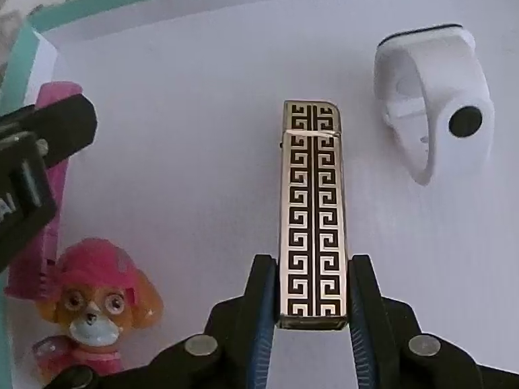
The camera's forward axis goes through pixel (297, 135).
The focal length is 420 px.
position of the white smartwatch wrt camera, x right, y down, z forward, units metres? (0.033, -0.018, 0.103)
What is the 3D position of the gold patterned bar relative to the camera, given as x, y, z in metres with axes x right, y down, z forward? (0.002, 0.002, 0.133)
